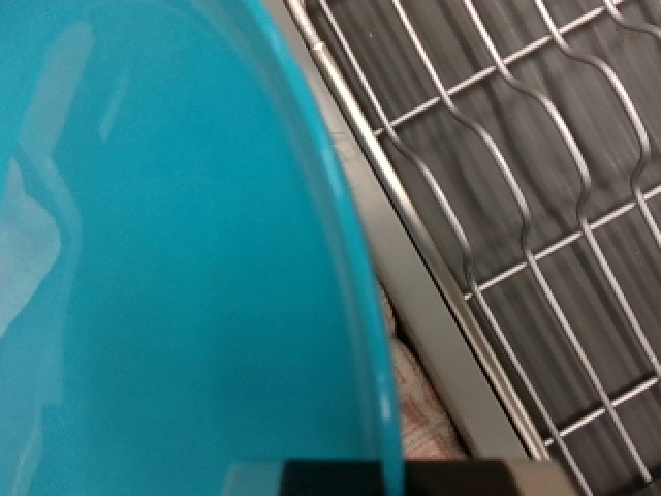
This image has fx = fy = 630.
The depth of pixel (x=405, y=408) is 26.6 centimetres.
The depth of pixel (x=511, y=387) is 24.3 centimetres.
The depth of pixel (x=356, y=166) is 23.6 centimetres.
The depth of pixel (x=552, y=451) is 32.4 centimetres.
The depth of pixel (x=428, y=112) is 32.5 centimetres.
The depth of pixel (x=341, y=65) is 31.4 centimetres.
